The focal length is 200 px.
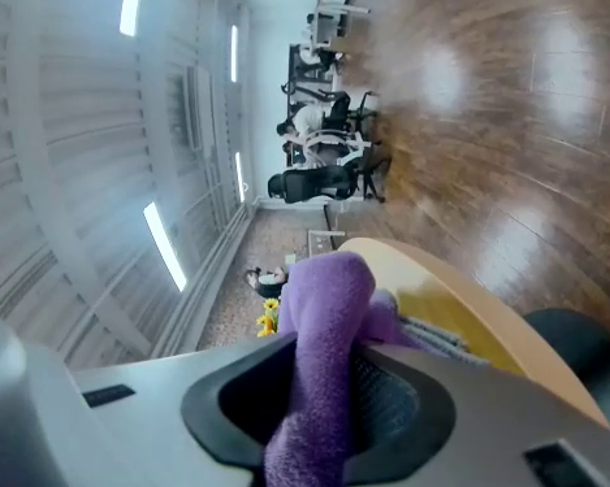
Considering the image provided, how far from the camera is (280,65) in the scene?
11.162 feet

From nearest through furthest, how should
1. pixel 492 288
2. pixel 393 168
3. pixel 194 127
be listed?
pixel 492 288 < pixel 393 168 < pixel 194 127

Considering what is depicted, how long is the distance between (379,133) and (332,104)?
75.8 cm

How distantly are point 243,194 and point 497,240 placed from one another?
5149 mm

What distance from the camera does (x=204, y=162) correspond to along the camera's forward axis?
3.46m

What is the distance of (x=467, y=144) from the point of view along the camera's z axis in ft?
2.56

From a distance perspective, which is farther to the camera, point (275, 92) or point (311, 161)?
point (275, 92)

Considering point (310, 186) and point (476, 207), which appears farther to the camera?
point (310, 186)

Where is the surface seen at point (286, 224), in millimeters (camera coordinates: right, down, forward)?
(-501, -534, 5343)

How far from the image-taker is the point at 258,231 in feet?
16.69

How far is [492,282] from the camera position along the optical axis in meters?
0.68

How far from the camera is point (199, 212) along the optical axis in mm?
3627

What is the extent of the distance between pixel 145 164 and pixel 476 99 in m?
3.45

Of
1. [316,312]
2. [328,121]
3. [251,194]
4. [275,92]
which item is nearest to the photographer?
[316,312]

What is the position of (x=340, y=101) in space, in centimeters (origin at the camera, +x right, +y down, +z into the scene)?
(39.9, -170.5, 201.4)

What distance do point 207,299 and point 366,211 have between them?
2979 mm

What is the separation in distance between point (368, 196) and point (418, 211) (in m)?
1.09

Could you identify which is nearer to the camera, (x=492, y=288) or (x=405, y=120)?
(x=492, y=288)

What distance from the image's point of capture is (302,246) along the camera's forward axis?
454.7 centimetres

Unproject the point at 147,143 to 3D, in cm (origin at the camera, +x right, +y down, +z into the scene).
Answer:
(-218.5, -134.3, 213.4)

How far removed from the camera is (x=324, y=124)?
2.04 m

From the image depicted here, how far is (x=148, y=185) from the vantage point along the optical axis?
2317 mm

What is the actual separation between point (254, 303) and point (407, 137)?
3.19 metres
